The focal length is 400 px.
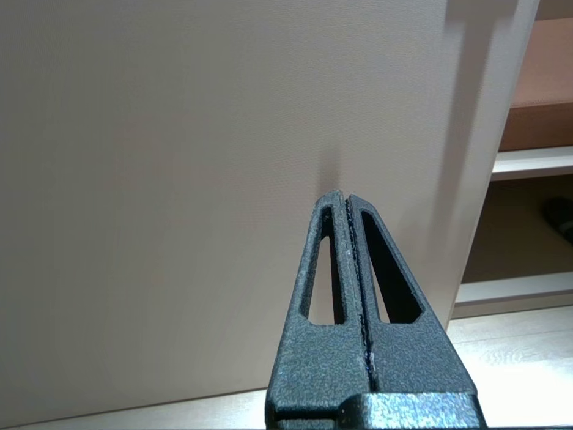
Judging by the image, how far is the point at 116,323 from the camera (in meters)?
0.639

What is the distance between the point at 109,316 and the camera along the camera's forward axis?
0.626m

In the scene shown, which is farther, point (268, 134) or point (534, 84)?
point (534, 84)

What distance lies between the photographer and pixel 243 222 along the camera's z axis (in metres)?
0.537

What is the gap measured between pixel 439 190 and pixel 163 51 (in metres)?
0.378

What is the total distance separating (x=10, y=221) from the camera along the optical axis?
50.2cm

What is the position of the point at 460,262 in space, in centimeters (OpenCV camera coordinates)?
(28.0, 7.7, 62.5)

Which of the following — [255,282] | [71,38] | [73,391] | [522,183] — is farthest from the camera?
[522,183]

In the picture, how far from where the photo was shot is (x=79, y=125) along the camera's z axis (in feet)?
1.428

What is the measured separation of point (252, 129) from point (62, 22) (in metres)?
0.201

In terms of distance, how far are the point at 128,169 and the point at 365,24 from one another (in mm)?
306

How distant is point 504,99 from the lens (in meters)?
0.457

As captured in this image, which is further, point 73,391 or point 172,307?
point 73,391

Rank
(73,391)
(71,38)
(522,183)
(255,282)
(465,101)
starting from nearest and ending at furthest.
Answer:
(71,38)
(465,101)
(255,282)
(73,391)
(522,183)

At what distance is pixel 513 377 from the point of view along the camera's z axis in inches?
30.42

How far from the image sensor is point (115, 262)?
1.834ft

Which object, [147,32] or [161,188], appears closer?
[147,32]

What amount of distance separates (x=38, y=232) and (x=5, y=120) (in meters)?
0.151

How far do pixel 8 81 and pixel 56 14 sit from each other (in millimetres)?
87

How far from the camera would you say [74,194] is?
487mm

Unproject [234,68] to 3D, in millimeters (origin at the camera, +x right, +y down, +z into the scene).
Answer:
(-53, -150, 413)

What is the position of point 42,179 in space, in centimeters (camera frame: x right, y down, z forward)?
(-28.0, -4.1, 47.0)

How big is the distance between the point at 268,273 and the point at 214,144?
0.226 m
